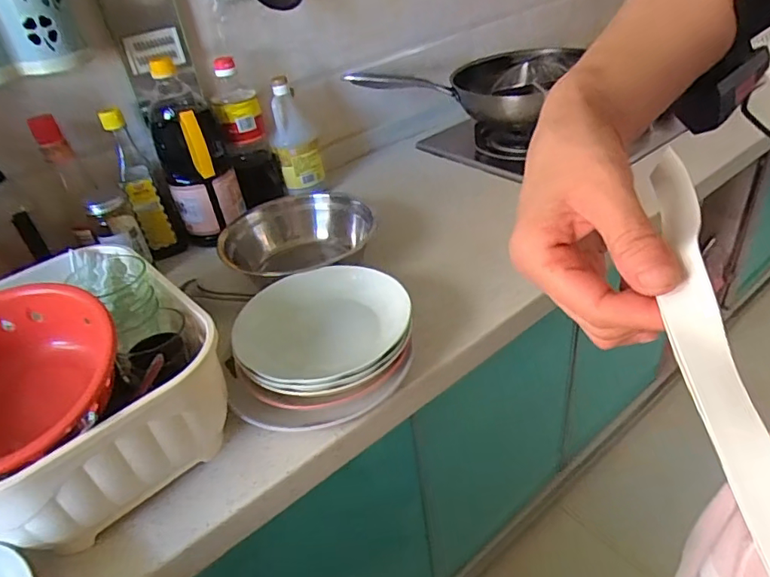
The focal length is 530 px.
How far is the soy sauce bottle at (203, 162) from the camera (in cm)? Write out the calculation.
Opposite edges: (151, 59), (215, 245)
Real span ≈ 31.2 cm
Span in the image = sqrt((215 - 151)^2 + (245 - 59)^2) = 197 px
Depth = focal length * real span / span in the image = 530 * 31.2 / 197 = 83.9 cm
